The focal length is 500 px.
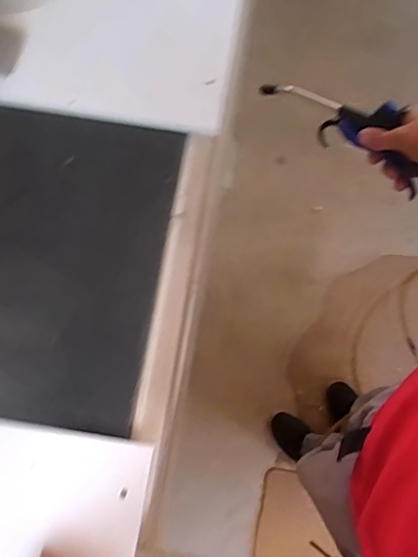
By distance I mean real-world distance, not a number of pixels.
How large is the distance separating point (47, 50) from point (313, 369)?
116.7 centimetres

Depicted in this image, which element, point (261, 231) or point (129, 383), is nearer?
point (129, 383)

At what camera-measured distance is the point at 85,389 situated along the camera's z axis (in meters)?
0.662

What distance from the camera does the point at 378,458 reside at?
459 mm

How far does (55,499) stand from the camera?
600 mm

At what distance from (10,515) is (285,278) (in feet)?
4.343

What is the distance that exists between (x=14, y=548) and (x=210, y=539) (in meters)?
0.842

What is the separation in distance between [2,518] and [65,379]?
0.173 metres

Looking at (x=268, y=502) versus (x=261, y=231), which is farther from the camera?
(x=261, y=231)

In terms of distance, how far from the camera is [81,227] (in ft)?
2.360

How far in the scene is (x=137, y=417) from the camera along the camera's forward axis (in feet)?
2.119

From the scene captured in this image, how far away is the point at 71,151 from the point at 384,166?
1.448 ft

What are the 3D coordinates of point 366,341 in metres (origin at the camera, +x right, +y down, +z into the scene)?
(0.491, 0.195, 1.542)

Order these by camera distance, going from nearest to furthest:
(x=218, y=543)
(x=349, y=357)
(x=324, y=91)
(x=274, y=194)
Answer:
(x=218, y=543) < (x=349, y=357) < (x=274, y=194) < (x=324, y=91)

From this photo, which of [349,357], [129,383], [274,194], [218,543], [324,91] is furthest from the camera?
[324,91]

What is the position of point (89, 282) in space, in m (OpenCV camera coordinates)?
(-0.166, 0.006, 0.706)

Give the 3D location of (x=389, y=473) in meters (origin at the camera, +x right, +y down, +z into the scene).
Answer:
(0.154, 0.167, 0.422)

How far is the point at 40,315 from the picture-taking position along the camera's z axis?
2.190ft

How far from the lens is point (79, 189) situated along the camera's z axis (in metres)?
0.736

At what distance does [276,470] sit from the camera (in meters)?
1.411

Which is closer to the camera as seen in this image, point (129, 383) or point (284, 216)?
point (129, 383)

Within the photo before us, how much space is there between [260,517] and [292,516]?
0.090 meters

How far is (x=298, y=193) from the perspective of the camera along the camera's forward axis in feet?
5.600
